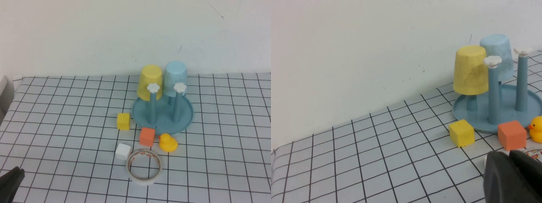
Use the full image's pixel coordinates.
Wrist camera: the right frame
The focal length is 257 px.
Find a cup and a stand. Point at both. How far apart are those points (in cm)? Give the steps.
Cup: at (497, 50), depth ≈ 51.8 cm
Stand: at (508, 106), depth ≈ 56.4 cm
Gap in the image plane ≈ 11.8 cm
Depth gap = 56.4 - 51.8 = 4.6 cm
Straight-line distance = √(gap in the image plane² + depth gap²) = √(11.8² + 4.6²) = 12.7 cm
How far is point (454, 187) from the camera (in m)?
0.410
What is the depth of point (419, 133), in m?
0.546
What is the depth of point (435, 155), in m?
0.479
